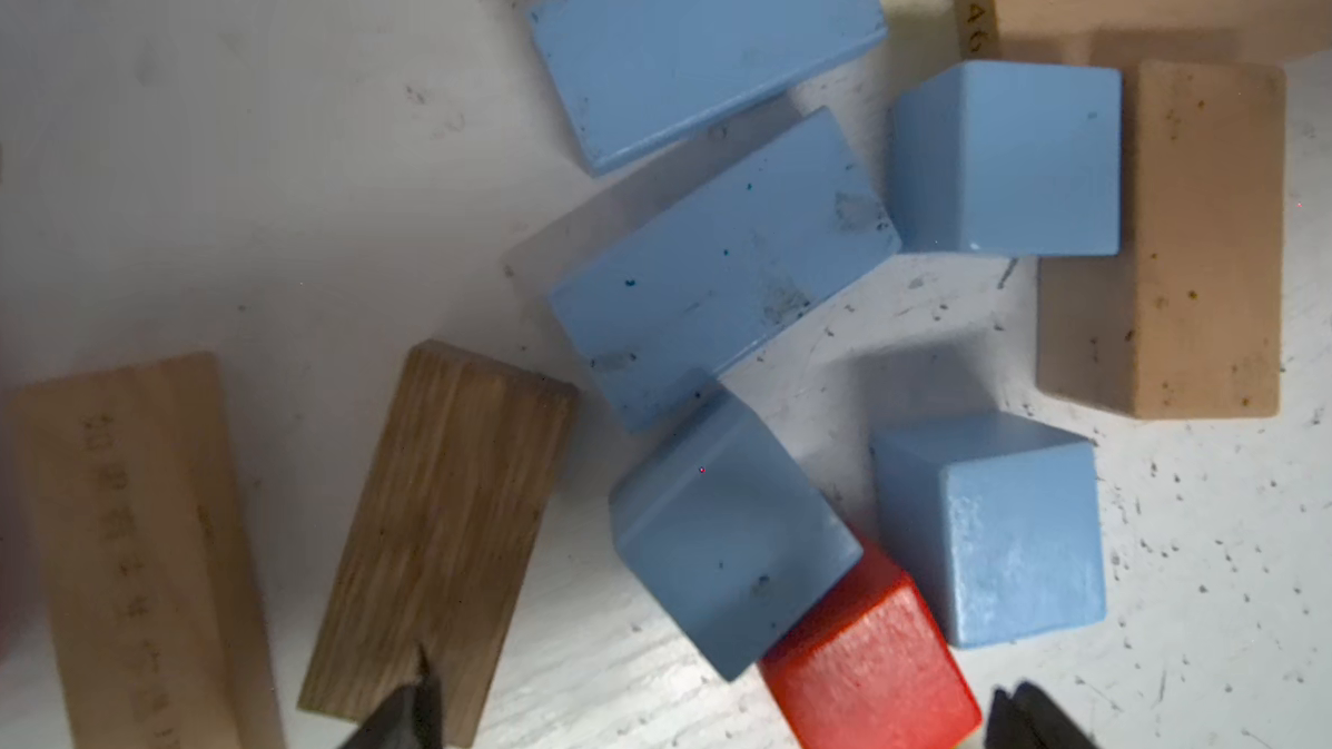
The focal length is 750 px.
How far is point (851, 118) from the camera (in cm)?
15.2
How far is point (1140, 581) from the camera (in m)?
0.165
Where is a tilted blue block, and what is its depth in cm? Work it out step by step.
Location: (728, 534)
Endpoints: (652, 595), (801, 467)
Span in the image = sqrt((801 - 652)^2 + (595 - 467)^2) = 196 px
Physical span ≈ 3.0 cm
Depth = focal length * physical span / span in the image = 750 * 3.0 / 196 = 11.5 cm
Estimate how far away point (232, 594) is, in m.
0.128
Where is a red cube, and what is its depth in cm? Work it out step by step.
Location: (872, 685)
Endpoints: (789, 726), (942, 639)
Span in the image = sqrt((942 - 789)^2 + (726 - 639)^2) = 176 px
Physical span ≈ 2.9 cm
Depth = focal length * physical span / span in the image = 750 * 2.9 / 176 = 12.4 cm
